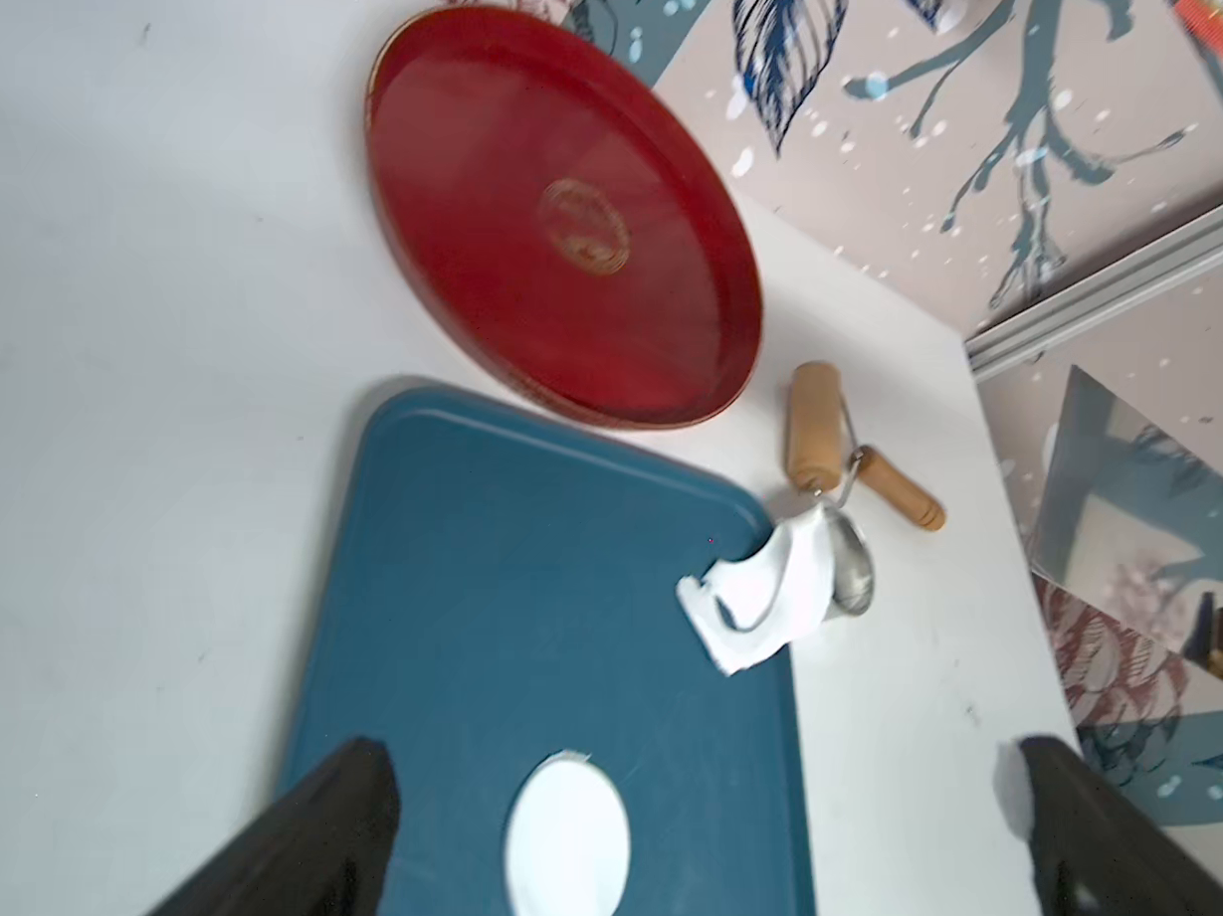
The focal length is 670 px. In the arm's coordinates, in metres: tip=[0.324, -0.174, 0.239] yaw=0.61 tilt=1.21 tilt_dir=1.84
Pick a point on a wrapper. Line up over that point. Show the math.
Wrapper: at (568, 851)
Going straight down, the gripper lands at: (277, 834)
Gap right in the picture ≈ 0.112 m
Gap up in the picture ≈ -0.004 m
Picture right, in the arm's axes = (cos(yaw), sin(yaw)) = (cos(0.61), sin(0.61)) = (0.820, 0.573)
Picture up, in the arm's axes = (-sin(yaw), cos(yaw)) = (-0.573, 0.820)
Move = gap right × picture right + gap up × picture up = 0.112 × (0.820, 0.573) + (-0.004) × (-0.573, 0.820) = (0.094, 0.061) m
Goal = tip + move = (0.324, -0.174) + (0.094, 0.061) = (0.418, -0.113) m
Distance to move = √(0.094² + 0.061²) = 0.112 m
Lined up to begin with (within 0.02 m)? 0.112 ≥ 0.02, so no
